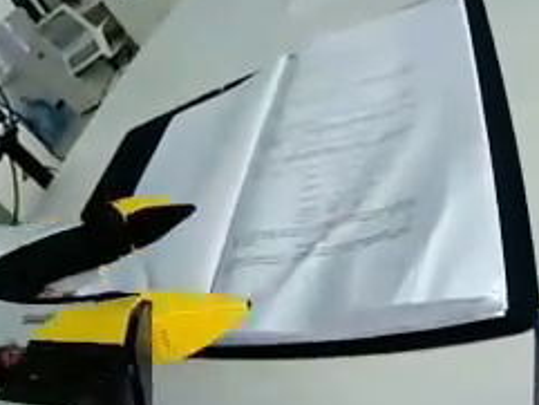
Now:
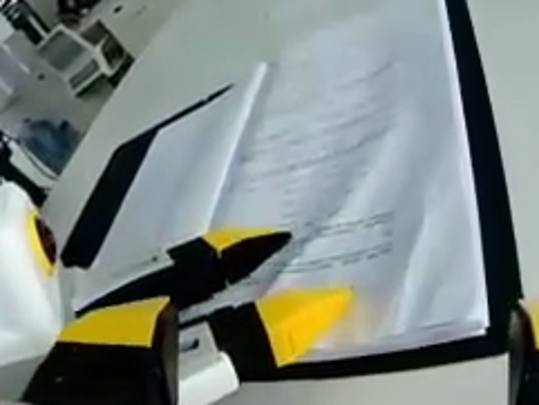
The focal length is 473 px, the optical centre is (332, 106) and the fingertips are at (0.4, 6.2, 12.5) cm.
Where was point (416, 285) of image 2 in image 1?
[438, 268]
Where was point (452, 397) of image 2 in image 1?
[470, 374]
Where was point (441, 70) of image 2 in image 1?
[462, 72]
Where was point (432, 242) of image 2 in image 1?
[452, 228]
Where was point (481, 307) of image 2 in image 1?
[500, 291]
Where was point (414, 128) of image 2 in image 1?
[437, 126]
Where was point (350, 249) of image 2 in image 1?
[372, 233]
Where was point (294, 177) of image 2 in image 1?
[316, 163]
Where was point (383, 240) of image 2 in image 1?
[404, 225]
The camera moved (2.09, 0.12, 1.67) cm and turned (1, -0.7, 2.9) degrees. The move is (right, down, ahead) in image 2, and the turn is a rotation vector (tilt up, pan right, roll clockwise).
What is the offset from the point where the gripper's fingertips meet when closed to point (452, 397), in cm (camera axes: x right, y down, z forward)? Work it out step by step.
Match in image 1: (470, 374)
Lens distortion: too large to triangulate
Depth by eye ≈ 15.3 cm
Right of the camera ≈ 4.6 cm
Down from the camera ≈ 11.2 cm
Offset = (right, down, depth) - fingertips = (4.6, 11.2, 15.3) - (0.4, 6.2, 12.5) = (4.2, 5.0, 2.8) cm
Between the fingers? no
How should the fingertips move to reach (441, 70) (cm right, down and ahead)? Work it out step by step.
Match in image 1: (462, 72)
Lens distortion: small
Without the rotation = (462, 72) rotated by (-1, 0.7, -2.9) degrees = (466, 73)
Disparity in x = 466 - 441 = 25 px
Pixels from centre = 466 - 332 = 134 px
Depth = (focal length × move right - pixels from centre × move ahead) / disparity = (473 × 2.09 - 134 × 1.67) / 25 = (988.57 - 223.78) / 25 = 764.79 / 25 = 30.6 cm
Right of the camera ≈ 7.2 cm
Down from the camera ≈ -2.4 cm
Offset = (right, down, depth) - fingertips = (7.2, -2.4, 30.6) - (0.4, 6.2, 12.5) = (6.8, -8.6, 18.1) cm
Between the fingers? no
